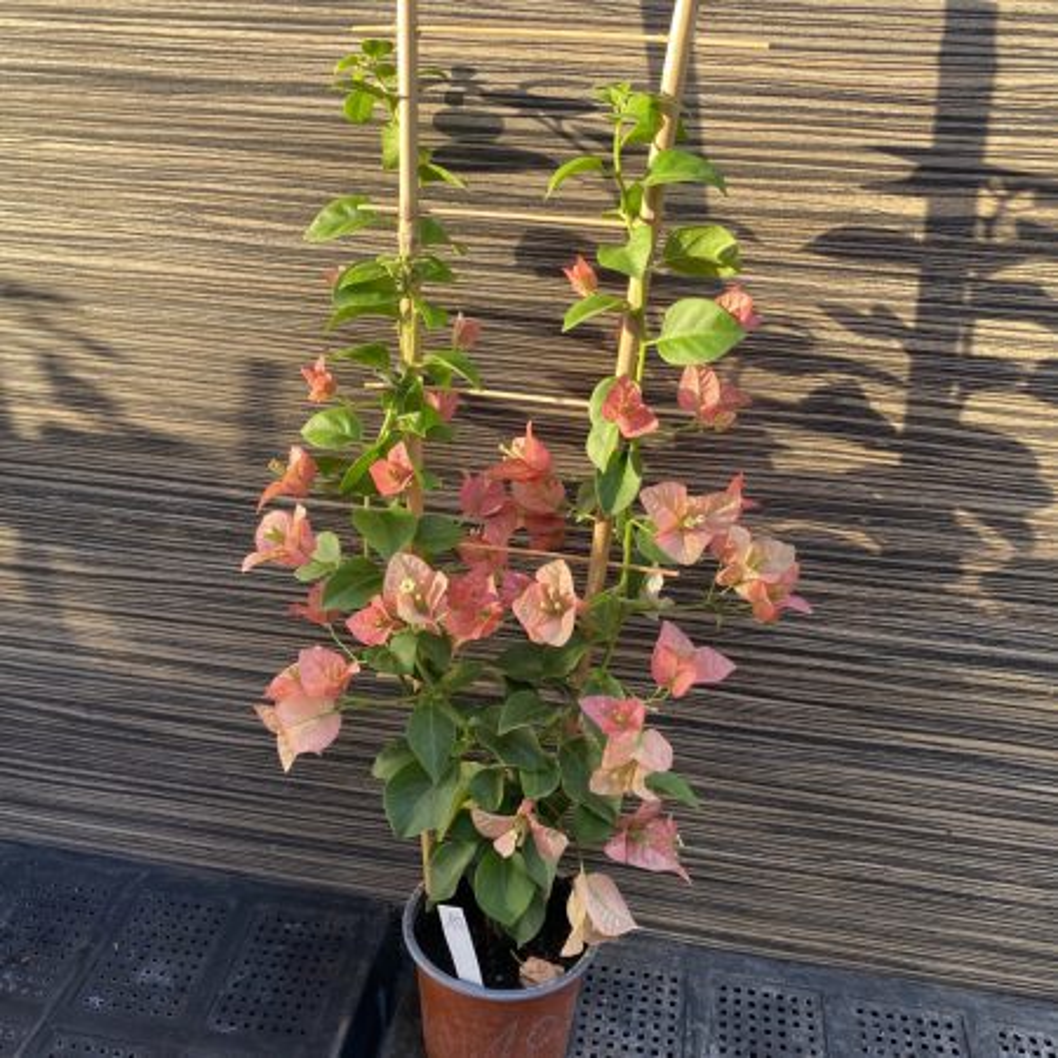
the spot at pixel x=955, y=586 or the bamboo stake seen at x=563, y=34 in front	The bamboo stake seen at x=563, y=34
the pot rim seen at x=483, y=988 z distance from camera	1.30 meters
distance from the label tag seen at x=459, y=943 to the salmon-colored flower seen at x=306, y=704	0.26 meters
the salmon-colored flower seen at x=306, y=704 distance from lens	1.21 meters
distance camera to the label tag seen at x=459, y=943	1.32 meters
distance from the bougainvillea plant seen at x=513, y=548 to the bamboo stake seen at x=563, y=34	0.40 meters
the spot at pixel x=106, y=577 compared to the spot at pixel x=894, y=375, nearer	The spot at pixel x=894, y=375
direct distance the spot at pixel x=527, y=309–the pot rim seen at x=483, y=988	0.56 meters
